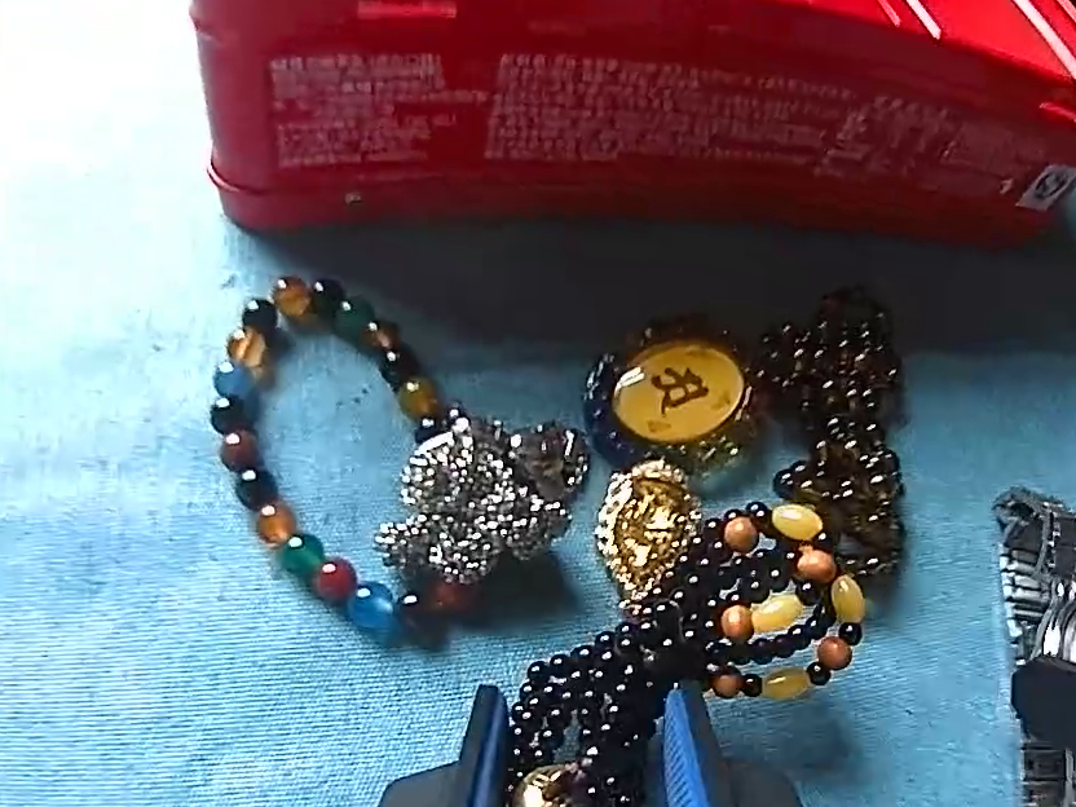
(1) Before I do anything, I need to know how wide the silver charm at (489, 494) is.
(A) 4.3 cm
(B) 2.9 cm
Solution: (B) 2.9 cm
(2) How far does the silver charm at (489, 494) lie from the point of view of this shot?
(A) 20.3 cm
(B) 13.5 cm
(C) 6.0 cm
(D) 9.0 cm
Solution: (B) 13.5 cm
